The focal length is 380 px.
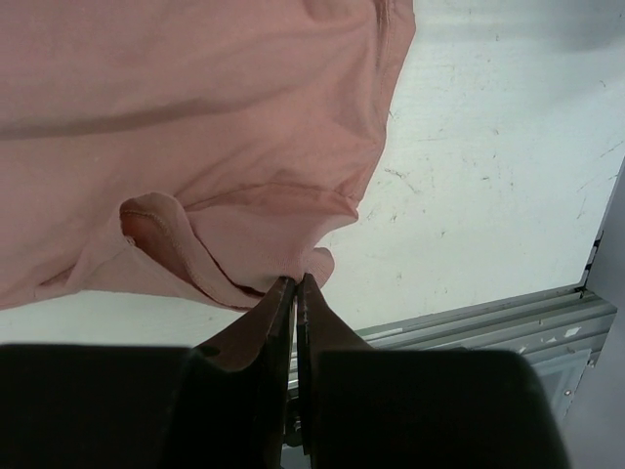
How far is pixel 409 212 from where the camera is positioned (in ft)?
0.99

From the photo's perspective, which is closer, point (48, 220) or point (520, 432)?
point (520, 432)

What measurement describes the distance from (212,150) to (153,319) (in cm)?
13.3

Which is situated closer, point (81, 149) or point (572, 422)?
point (81, 149)

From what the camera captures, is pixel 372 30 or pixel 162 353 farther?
pixel 372 30

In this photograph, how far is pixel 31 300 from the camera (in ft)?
0.80

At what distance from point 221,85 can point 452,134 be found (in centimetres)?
16.9

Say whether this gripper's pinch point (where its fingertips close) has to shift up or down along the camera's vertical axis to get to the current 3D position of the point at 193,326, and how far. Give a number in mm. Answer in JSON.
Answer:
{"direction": "down", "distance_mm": 50}

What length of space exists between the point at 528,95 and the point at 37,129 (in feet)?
1.08

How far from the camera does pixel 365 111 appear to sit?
0.24 m

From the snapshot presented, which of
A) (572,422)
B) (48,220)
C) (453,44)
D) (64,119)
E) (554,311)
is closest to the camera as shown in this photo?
(64,119)

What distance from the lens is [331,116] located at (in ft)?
0.81

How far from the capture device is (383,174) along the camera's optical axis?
0.28m

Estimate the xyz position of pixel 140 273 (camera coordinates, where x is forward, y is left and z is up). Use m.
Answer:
(0.228, 0.103, -0.020)

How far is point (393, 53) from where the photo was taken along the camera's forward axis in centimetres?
23.5

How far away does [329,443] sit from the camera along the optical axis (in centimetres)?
3.0

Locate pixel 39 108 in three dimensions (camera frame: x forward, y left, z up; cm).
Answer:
(20.4, 14.8, 7.1)

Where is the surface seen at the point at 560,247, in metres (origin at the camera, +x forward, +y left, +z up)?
(0.370, -0.241, -0.007)

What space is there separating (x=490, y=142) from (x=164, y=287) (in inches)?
10.17

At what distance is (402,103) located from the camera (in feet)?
0.86

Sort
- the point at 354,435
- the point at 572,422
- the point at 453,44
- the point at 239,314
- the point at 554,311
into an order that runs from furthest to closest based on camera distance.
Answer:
the point at 572,422 → the point at 554,311 → the point at 239,314 → the point at 453,44 → the point at 354,435

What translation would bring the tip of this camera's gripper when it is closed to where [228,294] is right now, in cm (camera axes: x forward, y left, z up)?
(5.0, 3.8, -1.2)

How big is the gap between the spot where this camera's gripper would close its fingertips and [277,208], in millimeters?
108

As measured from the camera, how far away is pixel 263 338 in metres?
0.09

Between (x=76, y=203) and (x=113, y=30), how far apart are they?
102 millimetres

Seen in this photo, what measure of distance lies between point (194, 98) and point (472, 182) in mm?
217

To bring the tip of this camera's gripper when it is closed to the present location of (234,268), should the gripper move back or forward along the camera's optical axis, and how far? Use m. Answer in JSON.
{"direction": "forward", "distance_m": 0.047}
